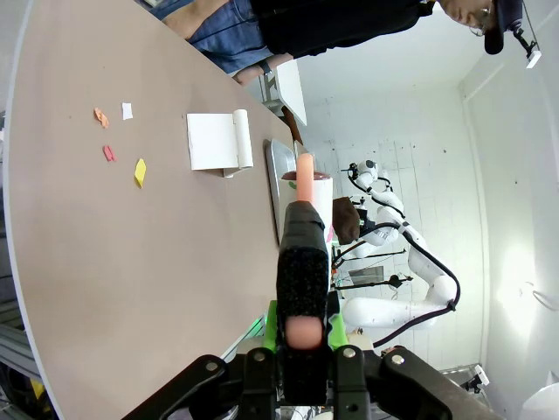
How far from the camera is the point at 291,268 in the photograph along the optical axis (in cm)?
10.2

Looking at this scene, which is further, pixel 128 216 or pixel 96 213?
pixel 128 216

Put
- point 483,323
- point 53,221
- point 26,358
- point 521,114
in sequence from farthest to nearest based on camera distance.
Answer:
point 483,323, point 521,114, point 26,358, point 53,221

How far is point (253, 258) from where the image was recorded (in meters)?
0.752

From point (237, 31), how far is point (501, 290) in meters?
3.713

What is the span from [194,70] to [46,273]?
1.550 feet

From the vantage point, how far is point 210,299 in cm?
53.0

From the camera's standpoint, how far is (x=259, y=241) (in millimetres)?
810

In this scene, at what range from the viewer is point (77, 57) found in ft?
0.933

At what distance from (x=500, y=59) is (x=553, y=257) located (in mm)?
1794

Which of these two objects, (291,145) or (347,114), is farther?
(347,114)

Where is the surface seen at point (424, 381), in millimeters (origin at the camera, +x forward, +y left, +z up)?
(80, -43, -50)

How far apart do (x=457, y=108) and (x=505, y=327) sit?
8.828 feet

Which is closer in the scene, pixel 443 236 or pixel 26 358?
pixel 26 358

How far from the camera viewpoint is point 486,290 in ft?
11.184

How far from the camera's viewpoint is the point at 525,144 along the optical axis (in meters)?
2.130

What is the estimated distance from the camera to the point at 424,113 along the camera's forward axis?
3535mm

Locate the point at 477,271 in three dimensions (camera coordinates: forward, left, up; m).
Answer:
(3.461, -2.520, -0.724)

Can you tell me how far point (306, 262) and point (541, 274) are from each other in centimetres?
306.6

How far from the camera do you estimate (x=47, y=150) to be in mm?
252

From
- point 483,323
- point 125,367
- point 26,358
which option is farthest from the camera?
point 483,323

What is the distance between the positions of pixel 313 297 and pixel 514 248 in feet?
11.377

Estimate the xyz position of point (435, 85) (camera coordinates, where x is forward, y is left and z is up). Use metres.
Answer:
(3.299, -1.883, 1.559)
